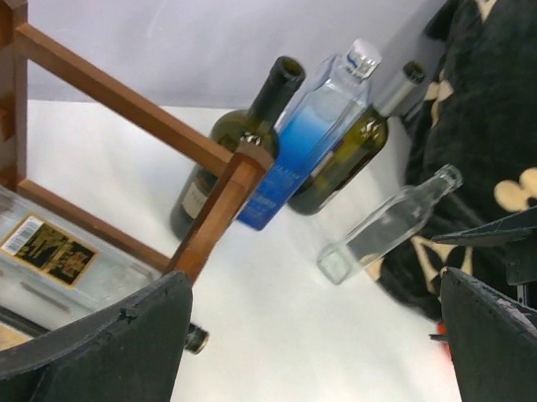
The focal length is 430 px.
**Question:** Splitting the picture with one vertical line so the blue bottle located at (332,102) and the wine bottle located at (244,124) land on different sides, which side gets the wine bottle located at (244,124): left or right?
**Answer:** Left.

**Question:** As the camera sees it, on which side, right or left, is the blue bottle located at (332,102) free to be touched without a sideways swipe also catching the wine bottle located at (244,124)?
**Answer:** Right.

